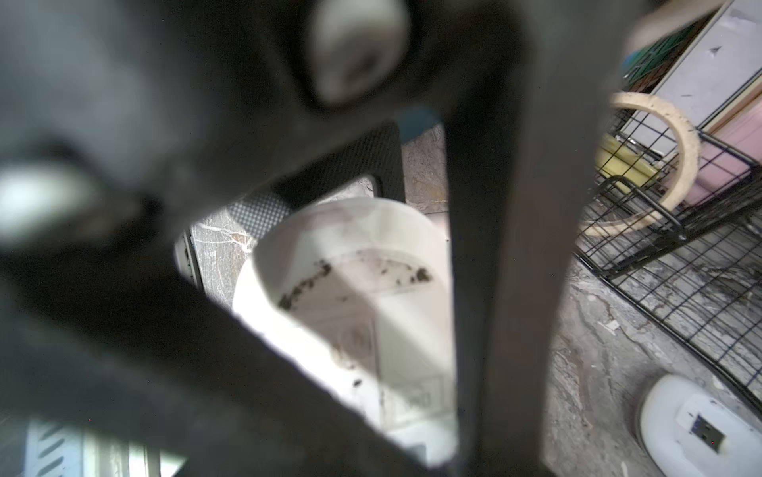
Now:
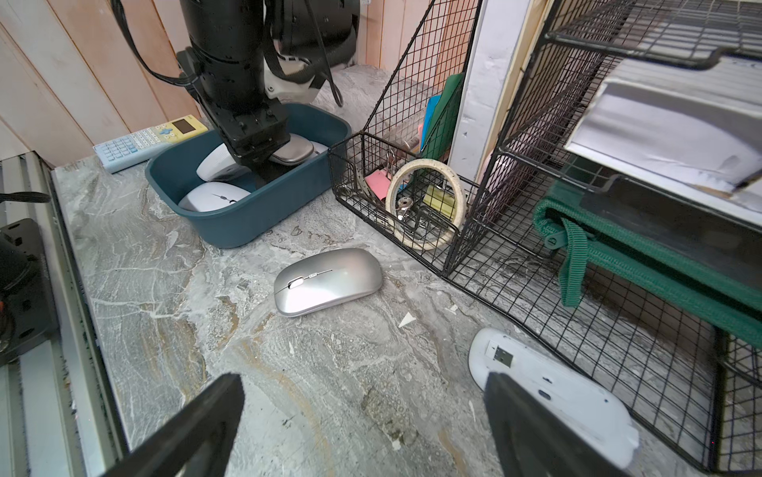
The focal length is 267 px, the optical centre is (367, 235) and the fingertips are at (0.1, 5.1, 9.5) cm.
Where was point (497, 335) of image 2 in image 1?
[699, 396]
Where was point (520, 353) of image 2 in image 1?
[740, 438]
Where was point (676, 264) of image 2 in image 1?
out of view
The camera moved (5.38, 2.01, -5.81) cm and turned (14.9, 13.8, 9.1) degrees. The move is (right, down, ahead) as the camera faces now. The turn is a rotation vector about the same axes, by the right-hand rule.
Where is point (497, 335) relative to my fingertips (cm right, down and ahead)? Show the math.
In image 1: (699, 396)
Lens distortion: small
With the camera's turn undone = (699, 396) rotated by (-14.9, -13.8, -9.1) degrees = (628, 401)
Parallax in x = 628 - 497 = 131 px
Pixels from centre = 628 - 367 = 261 px
Depth = (focal length * move right - pixels from centre * move ahead) / parallax = (267 * 5.38 - 261 * (-5.81)) / 131 = (1436.46 - (-1516.41)) / 131 = 2952.87 / 131 = 22.5 cm
Right of the camera: about 11.0 cm
Down from the camera: about 7.9 cm
From the fingertips = (right, down, depth) - fingertips = (11.0, 7.9, 22.5) - (0.1, 5.1, 9.5) = (10.9, 2.8, 13.0) cm
Would closing now pinch that exact spot? no
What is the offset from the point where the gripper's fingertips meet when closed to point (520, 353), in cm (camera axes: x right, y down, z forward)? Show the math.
In image 1: (740, 438)
Lens distortion: small
With the camera's turn undone = (740, 438) rotated by (-14.9, -13.8, -9.1) degrees = (670, 432)
Parallax in x = 670 - 520 = 150 px
Pixels from centre = 670 - 367 = 303 px
Depth = (focal length * move right - pixels from centre * move ahead) / parallax = (267 * 5.38 - 303 * (-5.81)) / 150 = (1436.46 - (-1760.43)) / 150 = 3196.89 / 150 = 21.3 cm
Right of the camera: about 12.3 cm
Down from the camera: about 8.8 cm
From the fingertips = (right, down, depth) - fingertips = (12.3, 8.8, 21.3) - (0.1, 5.1, 9.5) = (12.2, 3.7, 11.8) cm
Would closing now pinch that exact spot? no
